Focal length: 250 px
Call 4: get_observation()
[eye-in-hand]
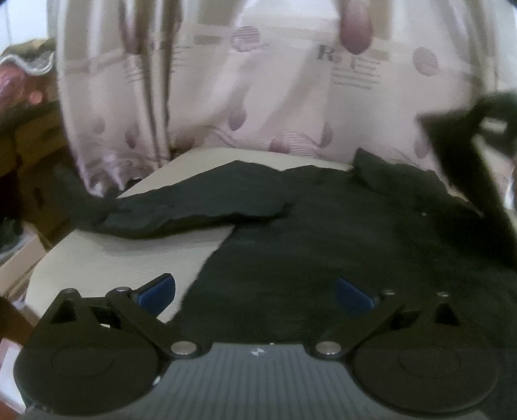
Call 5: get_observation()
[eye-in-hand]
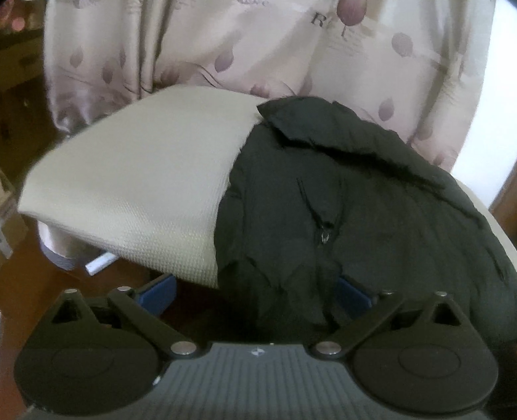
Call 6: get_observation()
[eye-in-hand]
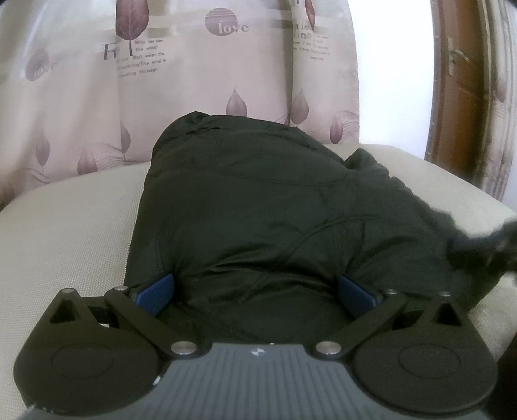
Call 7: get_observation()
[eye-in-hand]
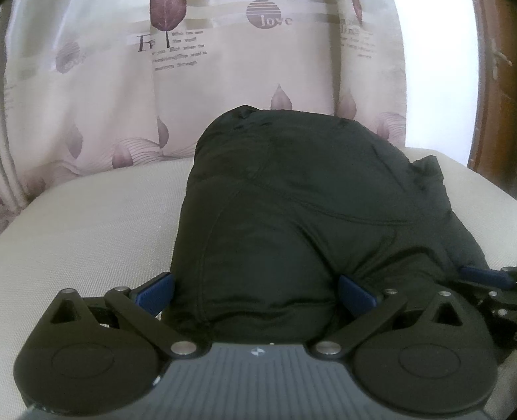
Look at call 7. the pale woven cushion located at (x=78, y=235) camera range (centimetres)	30.6
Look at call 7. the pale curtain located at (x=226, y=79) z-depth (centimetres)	47.1
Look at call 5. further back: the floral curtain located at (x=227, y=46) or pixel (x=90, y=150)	floral curtain located at (x=227, y=46)
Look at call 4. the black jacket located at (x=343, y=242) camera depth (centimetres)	33.1
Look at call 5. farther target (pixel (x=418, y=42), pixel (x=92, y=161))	pixel (x=418, y=42)
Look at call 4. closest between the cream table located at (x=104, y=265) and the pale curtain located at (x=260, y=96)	cream table
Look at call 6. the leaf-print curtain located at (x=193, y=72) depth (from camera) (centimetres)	47.8
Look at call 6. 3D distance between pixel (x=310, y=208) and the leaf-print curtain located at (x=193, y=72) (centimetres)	47.3
